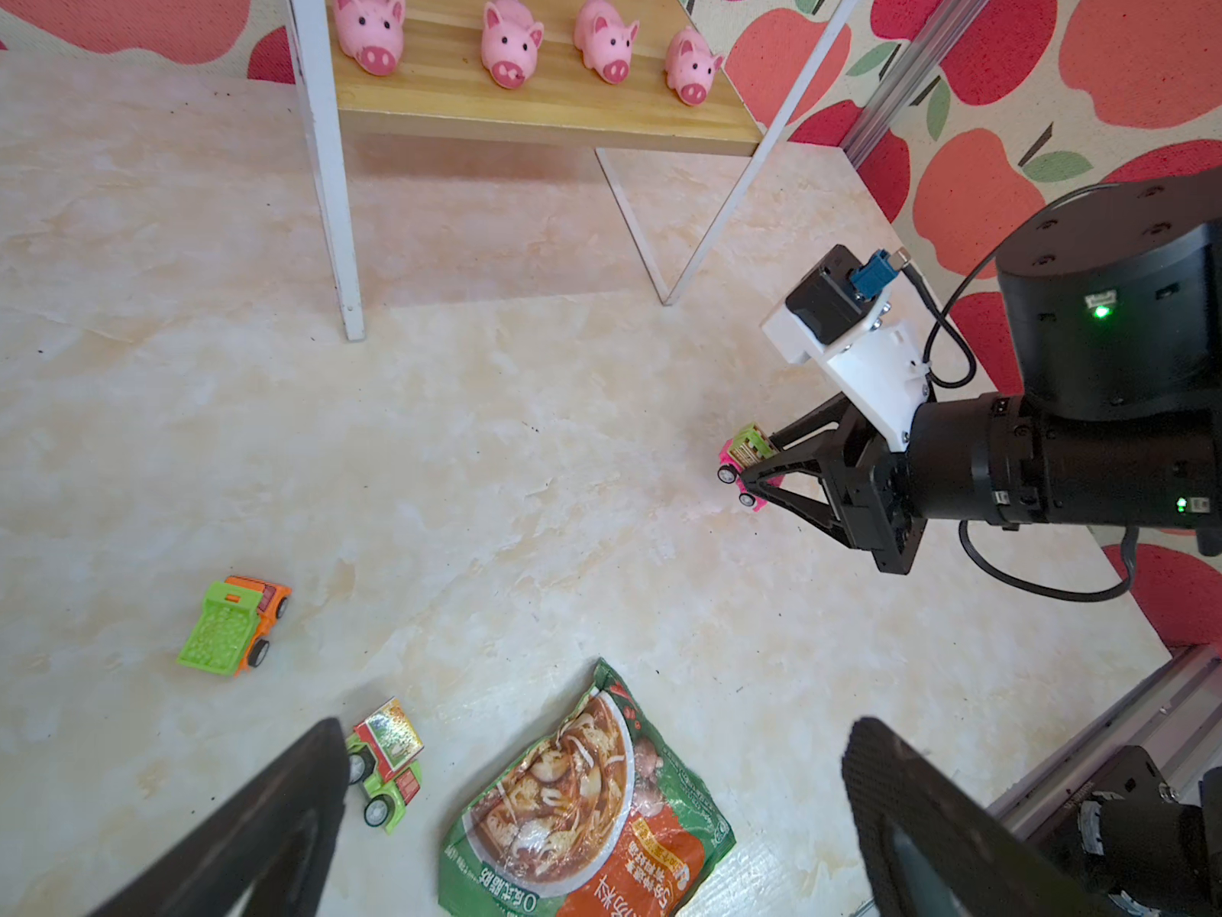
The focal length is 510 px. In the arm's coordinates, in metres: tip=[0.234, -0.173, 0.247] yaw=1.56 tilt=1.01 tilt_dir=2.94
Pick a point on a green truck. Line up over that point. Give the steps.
Green truck: pixel (386, 761)
Where the gripper would land: (468, 755)
Error right in the picture: about -0.043 m
Error up in the picture: about -0.002 m
Picture right, in the arm's axes = (cos(yaw), sin(yaw)) = (cos(1.56), sin(1.56)) = (0.011, 1.000)
Picture up, in the arm's axes = (-sin(yaw), cos(yaw)) = (-1.000, 0.011)
Move = error right * picture right + error up * picture up = -0.043 * (0.011, 1.000) + (-0.002) * (-1.000, 0.011) = (0.002, -0.043) m
Goal = tip + move = (0.234, -0.173) + (0.002, -0.043) = (0.236, -0.216) m
Length of the move = sqrt(0.002^2 + (-0.043)^2) = 0.043 m
Lined up before the move (within 0.02 m)? 0.043 >= 0.02, so no
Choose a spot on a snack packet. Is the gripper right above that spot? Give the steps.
Snack packet: pixel (577, 810)
Where the gripper would land: (468, 755)
Error right in the picture: about 0.058 m
Error up in the picture: about -0.024 m
Picture right, in the arm's axes = (cos(yaw), sin(yaw)) = (cos(1.56), sin(1.56)) = (0.011, 1.000)
Picture up, in the arm's axes = (-sin(yaw), cos(yaw)) = (-1.000, 0.011)
Move = error right * picture right + error up * picture up = 0.058 * (0.011, 1.000) + (-0.024) * (-1.000, 0.011) = (0.025, 0.058) m
Goal = tip + move = (0.234, -0.173) + (0.025, 0.058) = (0.259, -0.115) m
Length of the move = sqrt(0.025^2 + 0.058^2) = 0.063 m
Lined up (within 0.02 m)? 0.063 >= 0.02, so no
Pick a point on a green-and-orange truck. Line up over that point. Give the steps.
Green-and-orange truck: pixel (234, 627)
Where the gripper would land: (468, 755)
Error right in the picture: about -0.125 m
Error up in the picture: about 0.053 m
Picture right, in the arm's axes = (cos(yaw), sin(yaw)) = (cos(1.56), sin(1.56)) = (0.011, 1.000)
Picture up, in the arm's axes = (-sin(yaw), cos(yaw)) = (-1.000, 0.011)
Move = error right * picture right + error up * picture up = -0.125 * (0.011, 1.000) + 0.053 * (-1.000, 0.011) = (-0.054, -0.124) m
Goal = tip + move = (0.234, -0.173) + (-0.054, -0.124) = (0.180, -0.297) m
Length of the move = sqrt((-0.054)^2 + (-0.124)^2) = 0.135 m
Lined up before the move (within 0.02 m)? 0.135 >= 0.02, so no
